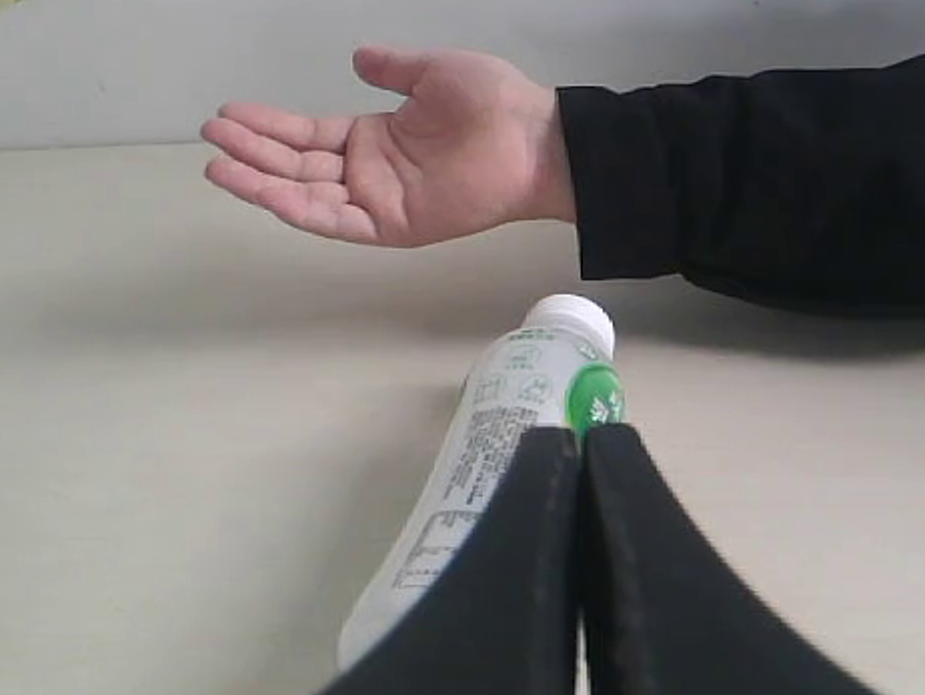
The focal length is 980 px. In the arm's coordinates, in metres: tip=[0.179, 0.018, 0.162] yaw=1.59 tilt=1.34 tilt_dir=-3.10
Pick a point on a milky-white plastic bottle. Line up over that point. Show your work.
Milky-white plastic bottle: at (545, 373)
Going straight down, the gripper lands: below the picture
Offset right in the picture ~ -0.017 m
Offset up in the picture ~ 0.182 m
Picture right, in the arm's axes = (cos(yaw), sin(yaw)) = (cos(1.59), sin(1.59)) = (-0.019, 1.000)
Picture up, in the arm's axes = (-sin(yaw), cos(yaw)) = (-1.000, -0.019)
Move = offset right * picture right + offset up * picture up = -0.017 * (-0.019, 1.000) + 0.182 * (-1.000, -0.019) = (-0.182, -0.020) m
New position = tip + move = (0.179, 0.018) + (-0.182, -0.020) = (-0.003, -0.002) m
Length of the move = sqrt((-0.182)**2 + (-0.020)**2) = 0.183 m
Lined up already (within 0.02 m)? 0.183 >= 0.02, so no
